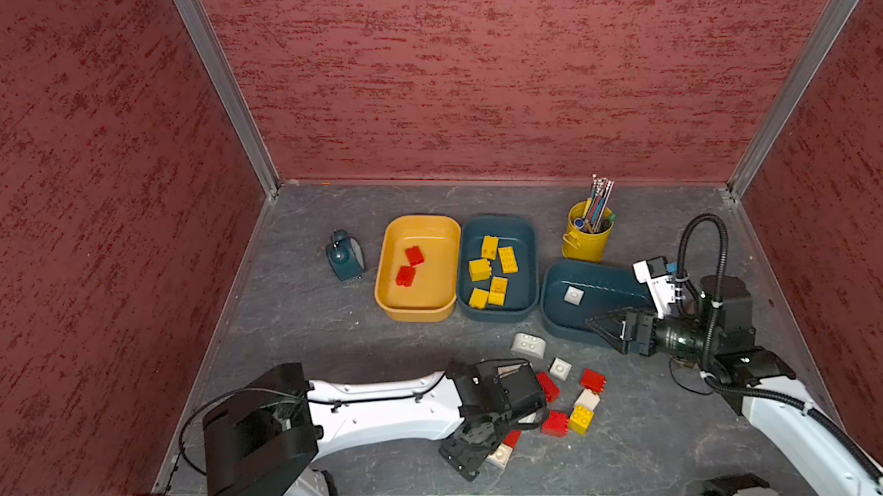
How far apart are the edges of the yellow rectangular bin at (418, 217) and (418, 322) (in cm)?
23.7
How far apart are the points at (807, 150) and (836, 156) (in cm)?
9.6
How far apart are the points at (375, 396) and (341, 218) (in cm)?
74.0
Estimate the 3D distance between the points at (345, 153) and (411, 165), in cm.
16.3
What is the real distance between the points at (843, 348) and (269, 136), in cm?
130.3
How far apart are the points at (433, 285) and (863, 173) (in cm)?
84.0
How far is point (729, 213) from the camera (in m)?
1.226
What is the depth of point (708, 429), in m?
0.862
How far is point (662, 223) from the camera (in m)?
1.176
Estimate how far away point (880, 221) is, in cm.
83.5
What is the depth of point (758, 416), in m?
0.571
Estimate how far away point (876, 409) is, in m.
0.844
